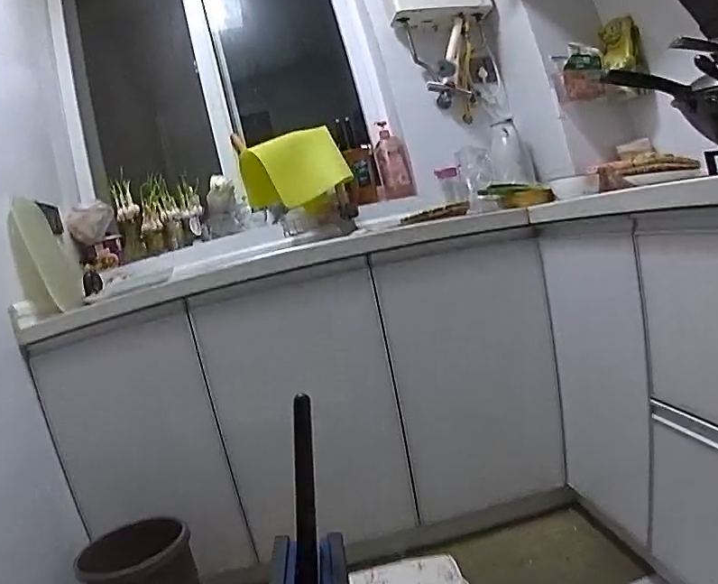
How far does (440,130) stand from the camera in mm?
1762

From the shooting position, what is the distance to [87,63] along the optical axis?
1.758 metres

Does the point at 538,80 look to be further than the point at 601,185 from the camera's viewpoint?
Yes

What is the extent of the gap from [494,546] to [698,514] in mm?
586

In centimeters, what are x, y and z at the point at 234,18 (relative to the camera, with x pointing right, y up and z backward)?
(-41.3, 101.8, -182.2)

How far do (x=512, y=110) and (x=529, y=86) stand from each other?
0.148m

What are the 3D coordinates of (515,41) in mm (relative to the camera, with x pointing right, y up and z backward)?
(494, 809, -1591)

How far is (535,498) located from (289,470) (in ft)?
2.055

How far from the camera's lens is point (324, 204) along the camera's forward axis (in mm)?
1569

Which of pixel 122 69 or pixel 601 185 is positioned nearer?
pixel 601 185

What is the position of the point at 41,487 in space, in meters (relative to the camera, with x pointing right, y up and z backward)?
(-0.680, -0.392, -0.996)

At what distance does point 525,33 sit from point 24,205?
4.826 feet

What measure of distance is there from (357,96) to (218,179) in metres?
0.566

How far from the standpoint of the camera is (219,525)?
46.08 inches

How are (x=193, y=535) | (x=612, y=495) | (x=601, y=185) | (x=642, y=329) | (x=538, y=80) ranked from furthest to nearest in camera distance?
(x=538, y=80), (x=601, y=185), (x=193, y=535), (x=612, y=495), (x=642, y=329)

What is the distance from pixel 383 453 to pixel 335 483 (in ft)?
0.428

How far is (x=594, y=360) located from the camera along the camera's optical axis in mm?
1085

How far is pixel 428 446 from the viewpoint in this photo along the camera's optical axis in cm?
123.5

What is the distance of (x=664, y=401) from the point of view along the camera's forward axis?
0.856 meters

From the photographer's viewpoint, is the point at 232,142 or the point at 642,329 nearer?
the point at 642,329

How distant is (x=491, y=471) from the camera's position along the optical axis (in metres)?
1.264

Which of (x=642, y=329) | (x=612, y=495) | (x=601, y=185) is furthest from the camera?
(x=601, y=185)

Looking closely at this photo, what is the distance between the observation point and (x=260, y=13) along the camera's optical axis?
1833 mm
